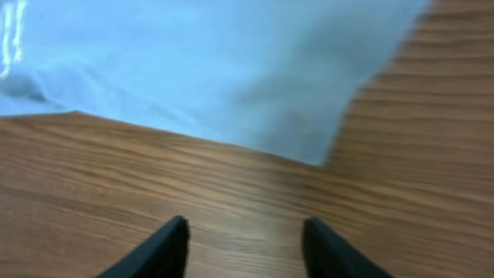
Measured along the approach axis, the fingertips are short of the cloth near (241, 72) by 121 mm.
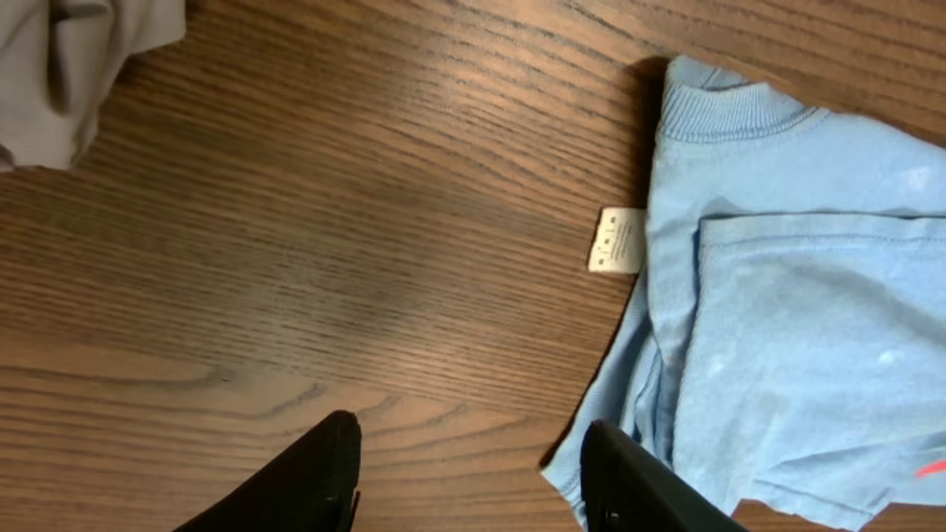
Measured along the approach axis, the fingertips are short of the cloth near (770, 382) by 92 mm.
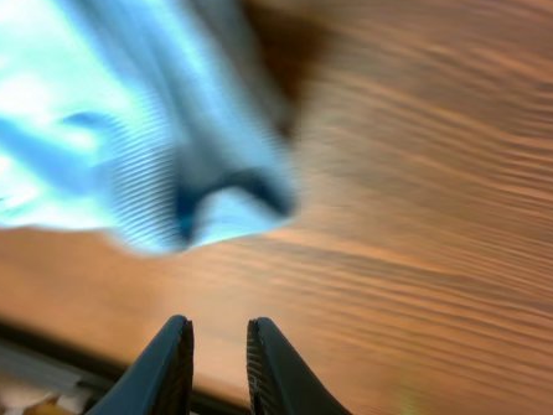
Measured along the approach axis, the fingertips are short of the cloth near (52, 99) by 97 mm.
